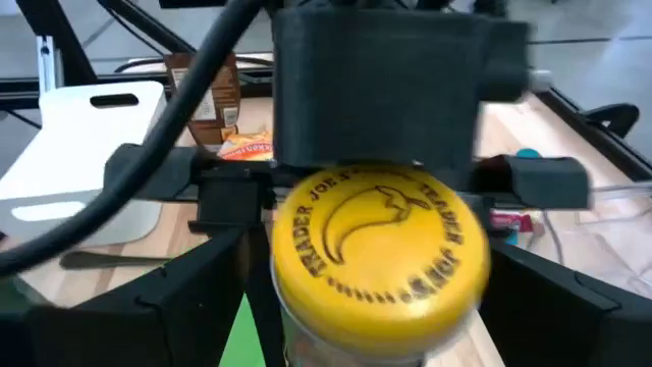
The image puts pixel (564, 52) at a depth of two thousand eight hundred forty-nine millimetres.
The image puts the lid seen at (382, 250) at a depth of seventy-four millimetres.
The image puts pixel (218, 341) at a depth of eighty-three millimetres.
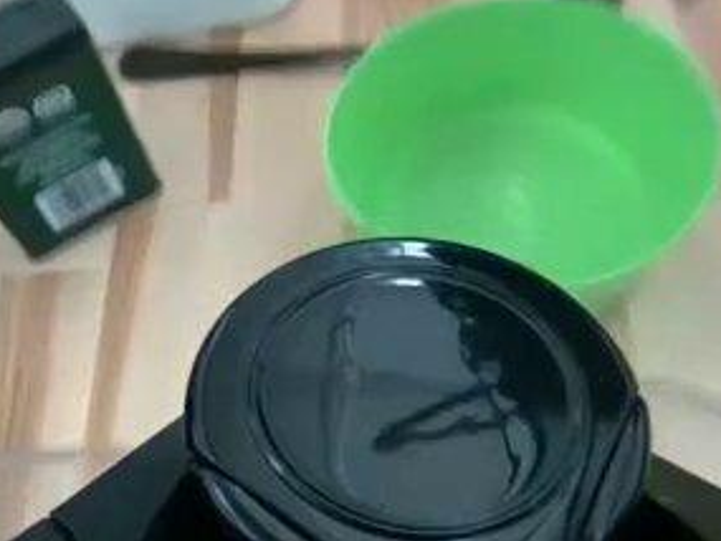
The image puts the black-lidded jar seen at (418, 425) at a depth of eighty-two millimetres.
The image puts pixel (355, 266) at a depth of ninety-six millimetres.
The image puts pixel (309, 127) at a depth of three hundred thirty-one millimetres.
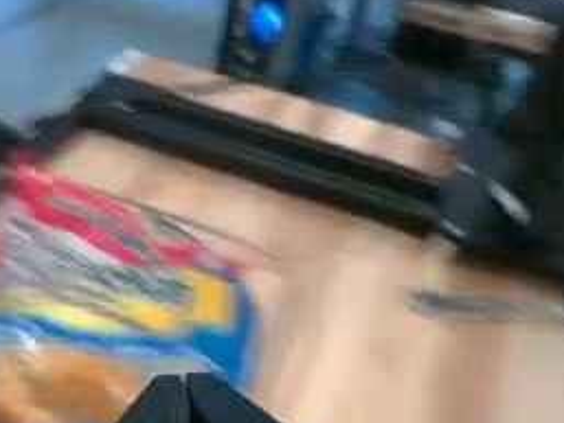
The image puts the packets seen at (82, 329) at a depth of two hundred fifty-two millimetres.
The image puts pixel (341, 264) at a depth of five hundred thirty-one millimetres.
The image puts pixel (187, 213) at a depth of five hundred forty-one millimetres.
